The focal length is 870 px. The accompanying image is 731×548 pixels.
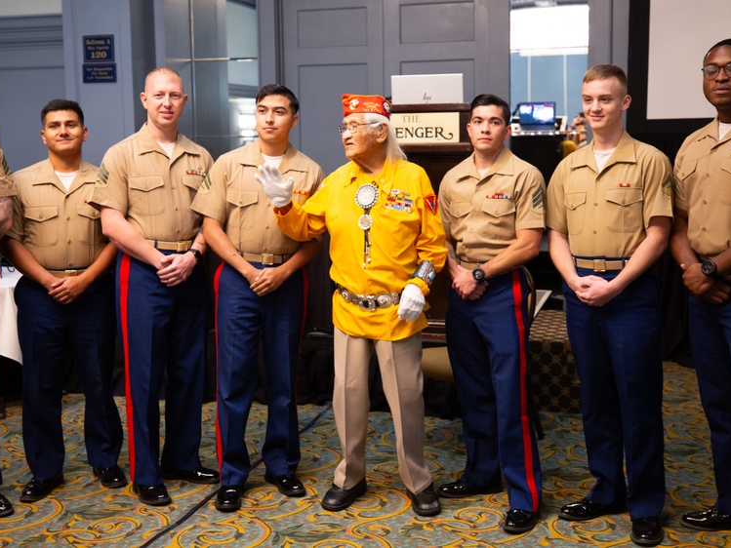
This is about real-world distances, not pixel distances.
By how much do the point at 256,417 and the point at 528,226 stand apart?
2.12 meters

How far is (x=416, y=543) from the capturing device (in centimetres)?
310

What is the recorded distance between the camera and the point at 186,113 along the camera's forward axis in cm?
720

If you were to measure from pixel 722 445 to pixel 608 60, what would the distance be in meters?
3.80

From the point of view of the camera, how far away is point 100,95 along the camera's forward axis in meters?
6.75

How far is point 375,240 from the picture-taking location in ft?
10.4

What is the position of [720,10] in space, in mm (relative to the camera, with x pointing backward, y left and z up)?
(-5759, -2314, 1721)

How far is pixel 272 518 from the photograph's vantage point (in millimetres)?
3311

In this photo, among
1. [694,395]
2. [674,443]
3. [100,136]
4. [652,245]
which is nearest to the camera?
[652,245]

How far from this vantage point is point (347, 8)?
6886 millimetres

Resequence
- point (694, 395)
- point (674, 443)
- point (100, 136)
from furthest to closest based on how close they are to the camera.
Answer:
point (100, 136) → point (694, 395) → point (674, 443)

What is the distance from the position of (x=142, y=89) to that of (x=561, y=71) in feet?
30.8

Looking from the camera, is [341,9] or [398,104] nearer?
[398,104]

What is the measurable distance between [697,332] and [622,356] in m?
0.29

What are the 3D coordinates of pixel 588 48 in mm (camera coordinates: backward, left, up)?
(-6233, -1583, 1601)

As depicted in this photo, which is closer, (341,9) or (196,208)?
(196,208)

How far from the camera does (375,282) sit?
3178 millimetres

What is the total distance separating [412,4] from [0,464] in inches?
179

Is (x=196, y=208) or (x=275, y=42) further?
(x=275, y=42)

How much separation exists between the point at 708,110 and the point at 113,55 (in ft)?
14.3

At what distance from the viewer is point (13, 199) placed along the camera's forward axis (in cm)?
340

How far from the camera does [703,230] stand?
2.96 m

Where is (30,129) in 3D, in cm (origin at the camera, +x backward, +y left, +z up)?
(-769, 298, 129)
